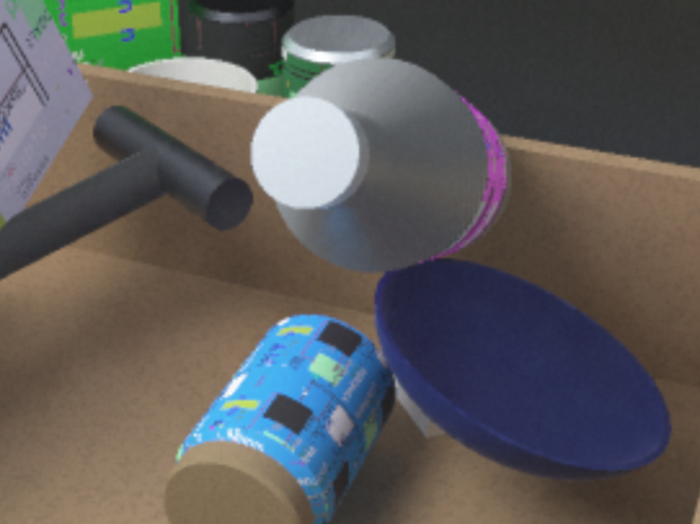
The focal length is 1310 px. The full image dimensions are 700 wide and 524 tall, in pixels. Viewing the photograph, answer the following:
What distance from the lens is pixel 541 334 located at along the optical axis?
25.09 inches

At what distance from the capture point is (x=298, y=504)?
53.0 centimetres

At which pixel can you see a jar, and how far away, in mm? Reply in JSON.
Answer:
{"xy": [280, 447], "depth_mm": 537}

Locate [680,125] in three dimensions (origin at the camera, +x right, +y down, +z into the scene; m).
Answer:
(0.237, -0.097, 0.967)

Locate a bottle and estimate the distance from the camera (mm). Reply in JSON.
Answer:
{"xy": [386, 166], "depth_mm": 404}

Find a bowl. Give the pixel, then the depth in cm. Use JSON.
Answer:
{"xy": [517, 372], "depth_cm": 62.4}

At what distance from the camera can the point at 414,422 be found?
65.9 centimetres

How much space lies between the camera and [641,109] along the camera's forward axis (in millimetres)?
975

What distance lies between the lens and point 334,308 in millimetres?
746

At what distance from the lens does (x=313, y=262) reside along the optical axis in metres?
0.738

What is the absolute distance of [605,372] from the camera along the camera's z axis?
2.044ft

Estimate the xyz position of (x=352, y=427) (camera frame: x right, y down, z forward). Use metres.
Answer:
(0.001, 0.073, 0.573)

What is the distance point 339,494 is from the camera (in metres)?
0.562
